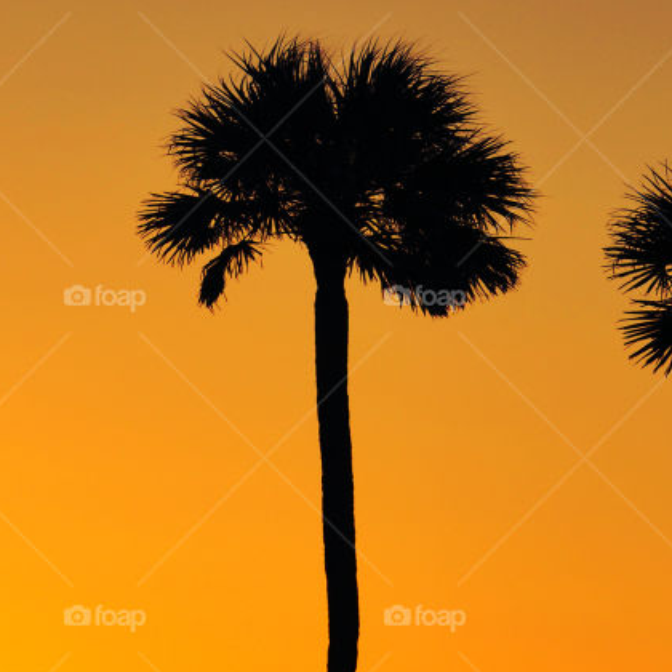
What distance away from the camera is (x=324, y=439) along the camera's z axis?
2894 cm

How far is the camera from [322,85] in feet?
101

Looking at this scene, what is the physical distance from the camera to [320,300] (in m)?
29.6

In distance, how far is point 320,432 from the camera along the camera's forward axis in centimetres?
2897

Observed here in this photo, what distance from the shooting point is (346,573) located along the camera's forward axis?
93.5ft

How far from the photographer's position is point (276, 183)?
3038 centimetres

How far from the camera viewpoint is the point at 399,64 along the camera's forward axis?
30882mm

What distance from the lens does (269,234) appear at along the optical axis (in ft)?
101
